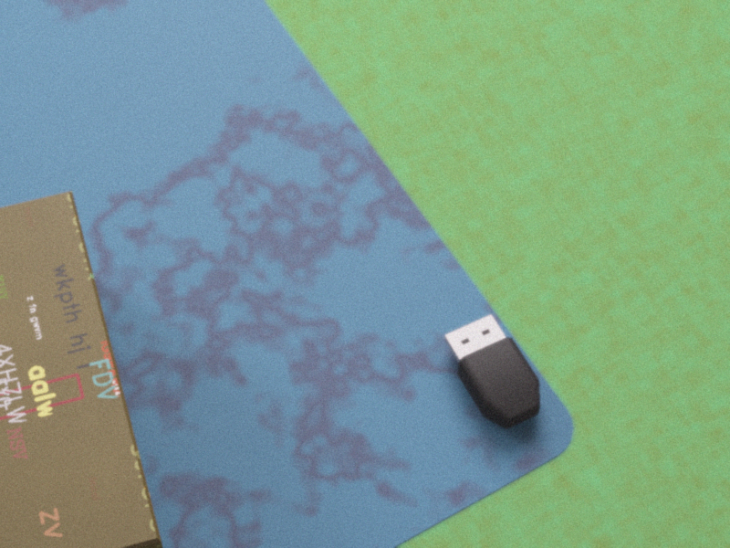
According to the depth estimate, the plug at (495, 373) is 0.456m from the camera.
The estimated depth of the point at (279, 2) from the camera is 1.514m.
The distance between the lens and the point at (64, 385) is 0.414m.
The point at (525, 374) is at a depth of 0.455m.
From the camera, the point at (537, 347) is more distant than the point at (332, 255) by 0.848m.
